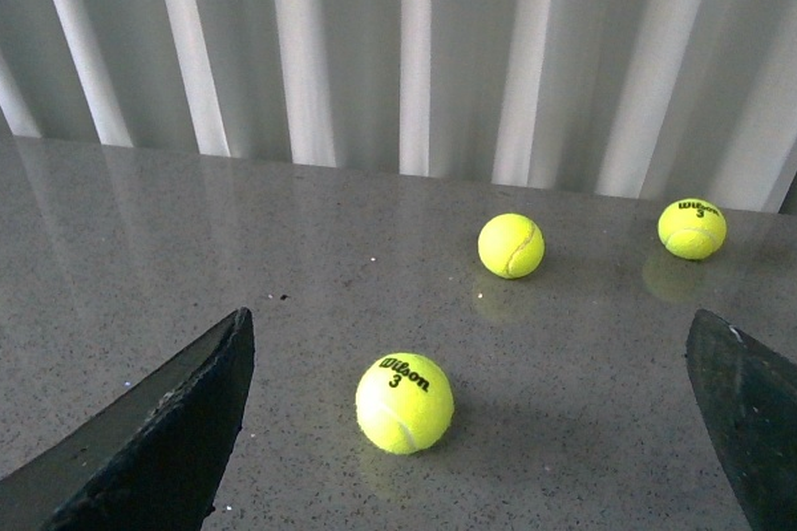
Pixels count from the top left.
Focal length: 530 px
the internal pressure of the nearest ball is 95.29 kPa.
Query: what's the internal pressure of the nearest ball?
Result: 95.29 kPa
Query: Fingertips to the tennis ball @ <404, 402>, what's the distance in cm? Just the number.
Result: 26.0
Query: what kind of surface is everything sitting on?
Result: a shiny dark grey speckled surface
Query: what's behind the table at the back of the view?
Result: a pale grey pleated curtain
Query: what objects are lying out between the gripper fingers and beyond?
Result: three yellow-green tennis balls
